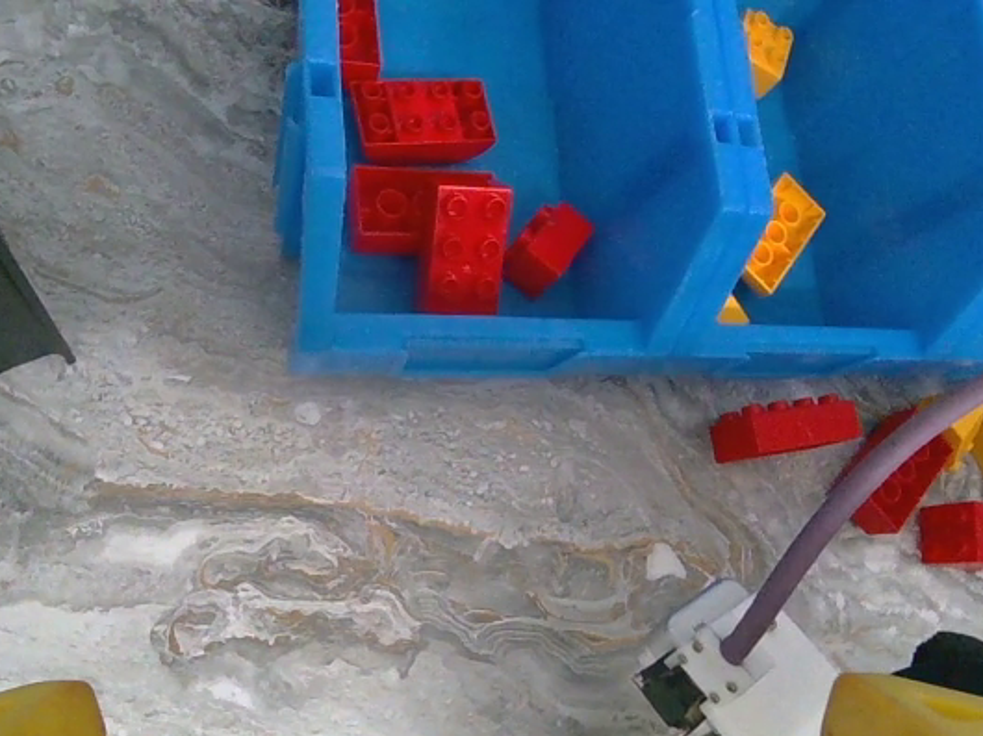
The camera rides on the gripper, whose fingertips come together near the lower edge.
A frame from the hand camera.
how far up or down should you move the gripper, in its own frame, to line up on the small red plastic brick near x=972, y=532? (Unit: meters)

You'd move 0.126 meters down.

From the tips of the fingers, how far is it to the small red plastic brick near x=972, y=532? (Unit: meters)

It measures 0.382 meters.

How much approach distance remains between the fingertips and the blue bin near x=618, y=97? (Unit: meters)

It's 0.283 meters.

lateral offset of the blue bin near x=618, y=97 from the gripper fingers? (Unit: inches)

Just about 2.7 inches to the right.

